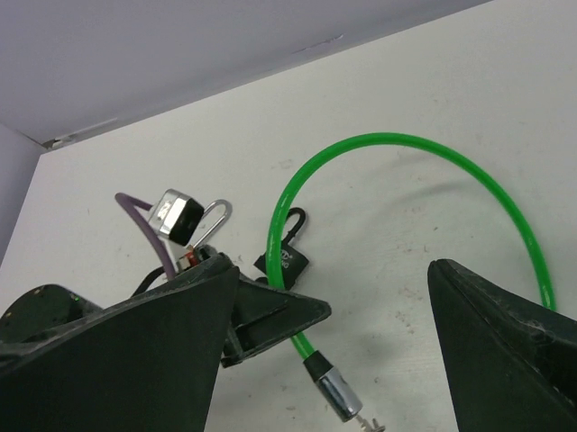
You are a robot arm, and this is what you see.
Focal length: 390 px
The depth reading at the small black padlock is 489 millimetres.
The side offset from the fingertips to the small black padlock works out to 51 millimetres to the left.
